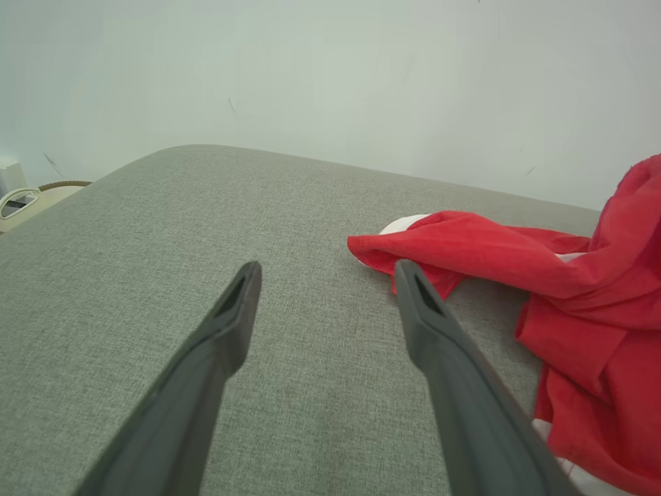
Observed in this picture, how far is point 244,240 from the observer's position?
0.891 feet

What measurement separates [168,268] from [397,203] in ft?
0.758

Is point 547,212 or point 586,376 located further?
point 547,212

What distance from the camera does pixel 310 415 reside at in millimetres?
171

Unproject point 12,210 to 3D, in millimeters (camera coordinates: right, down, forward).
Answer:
(-641, -77, 630)

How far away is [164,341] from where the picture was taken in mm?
193

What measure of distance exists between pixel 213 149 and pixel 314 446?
42.4 centimetres

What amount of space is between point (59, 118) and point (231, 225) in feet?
2.227

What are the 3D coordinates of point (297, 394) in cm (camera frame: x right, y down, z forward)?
(-1.8, 8.0, 17.8)

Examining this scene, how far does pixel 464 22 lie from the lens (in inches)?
20.19

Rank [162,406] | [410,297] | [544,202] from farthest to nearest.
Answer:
[544,202] > [410,297] > [162,406]

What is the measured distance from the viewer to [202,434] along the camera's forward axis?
6.5 cm

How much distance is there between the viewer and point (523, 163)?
596mm

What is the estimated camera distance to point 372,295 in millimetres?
234

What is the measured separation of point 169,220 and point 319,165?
0.219 meters

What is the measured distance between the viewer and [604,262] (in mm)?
172

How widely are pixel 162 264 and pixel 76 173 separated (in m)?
0.699

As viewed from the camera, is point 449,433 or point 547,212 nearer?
point 449,433

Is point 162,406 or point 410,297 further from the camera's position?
point 410,297

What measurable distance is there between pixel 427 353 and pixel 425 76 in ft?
1.912

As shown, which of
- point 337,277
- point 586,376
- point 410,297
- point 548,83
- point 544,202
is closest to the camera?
point 410,297

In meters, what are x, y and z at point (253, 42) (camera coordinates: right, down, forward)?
(-0.132, -0.351, 0.568)

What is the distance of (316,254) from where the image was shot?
0.265 metres
